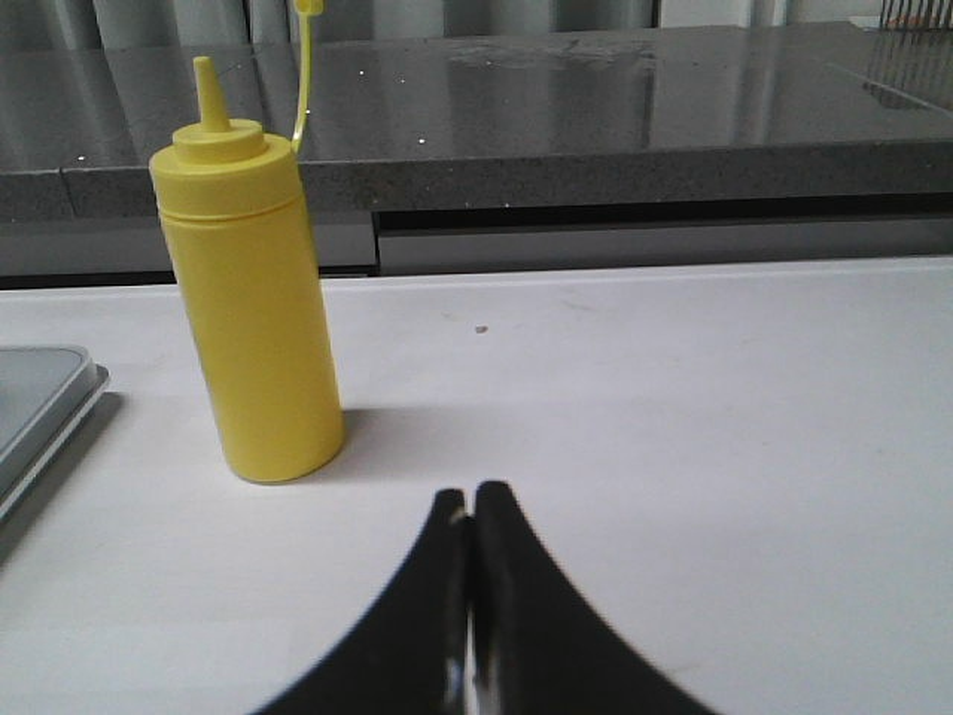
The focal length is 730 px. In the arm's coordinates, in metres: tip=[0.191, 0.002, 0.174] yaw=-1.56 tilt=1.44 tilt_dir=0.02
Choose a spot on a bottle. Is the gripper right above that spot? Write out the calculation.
Bottle: pixel (233, 212)
Where the gripper would land: below the picture
Error right in the picture: about -0.104 m
Error up in the picture: about 0.204 m
Picture right, in the arm's axes = (cos(yaw), sin(yaw)) = (cos(-1.56), sin(-1.56)) = (0.011, -1.000)
Picture up, in the arm's axes = (-sin(yaw), cos(yaw)) = (1.000, 0.011)
Move = error right * picture right + error up * picture up = -0.104 * (0.011, -1.000) + 0.204 * (1.000, 0.011) = (0.203, 0.106) m
New position = tip + move = (0.191, 0.002) + (0.203, 0.106) = (0.394, 0.108) m
Length of the move = sqrt(0.203^2 + 0.106^2) = 0.229 m
Lined up (within 0.02 m)? 0.229 >= 0.02, so no
